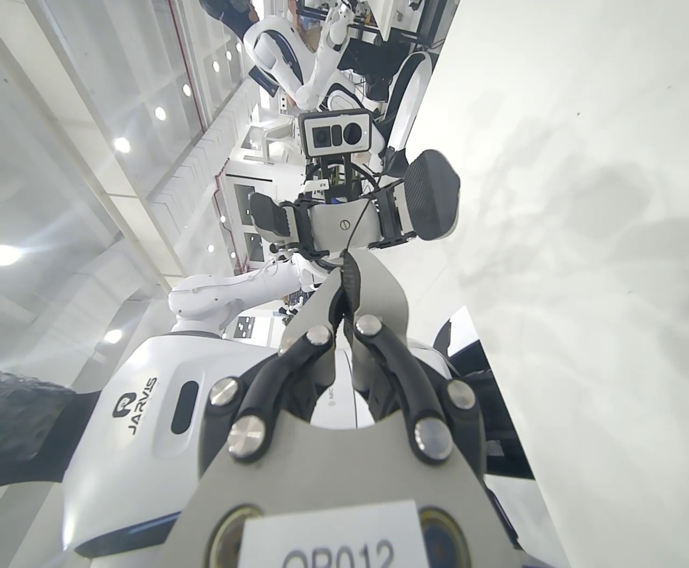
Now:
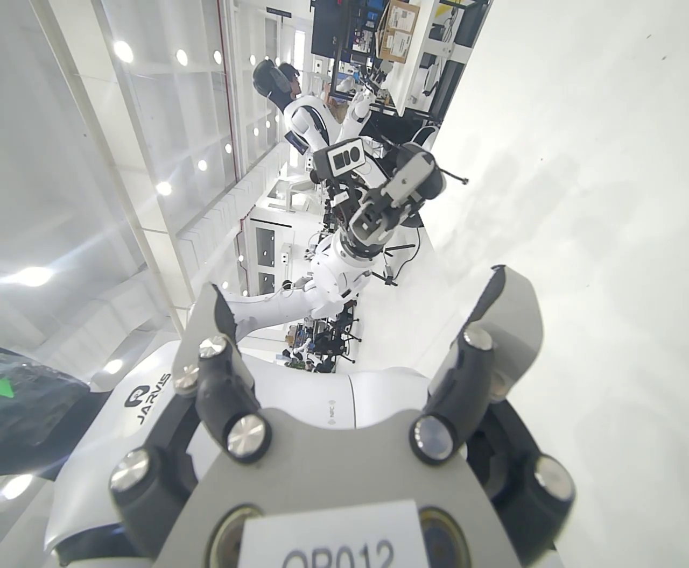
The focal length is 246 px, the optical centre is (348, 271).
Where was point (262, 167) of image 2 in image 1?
[230, 111]
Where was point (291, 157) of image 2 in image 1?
[261, 97]
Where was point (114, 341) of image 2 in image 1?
[108, 312]
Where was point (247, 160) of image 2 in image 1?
[212, 104]
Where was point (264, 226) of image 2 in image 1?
[242, 182]
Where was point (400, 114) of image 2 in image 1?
[385, 37]
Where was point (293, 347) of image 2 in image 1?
[288, 304]
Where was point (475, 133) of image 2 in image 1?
[482, 73]
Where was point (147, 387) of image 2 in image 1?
[134, 394]
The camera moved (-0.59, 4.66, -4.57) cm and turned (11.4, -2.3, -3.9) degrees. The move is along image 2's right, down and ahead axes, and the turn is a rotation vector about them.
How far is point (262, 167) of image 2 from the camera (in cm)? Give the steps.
In image 1: (230, 111)
Lens distortion: small
Without the rotation = (230, 111) rotated by (-11.4, 2.3, 3.9) degrees = (261, 169)
Parallax in y = 169 − 167 = 2 px, too small to triangulate
Depth by eye ≈ 570.9 cm
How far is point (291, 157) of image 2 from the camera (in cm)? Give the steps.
In image 1: (261, 97)
Lens distortion: small
Without the rotation = (261, 97) rotated by (-11.4, 2.3, 3.9) degrees = (290, 159)
Parallax in y = 159 − 157 = 2 px, too small to triangulate
Depth by eye ≈ 593.5 cm
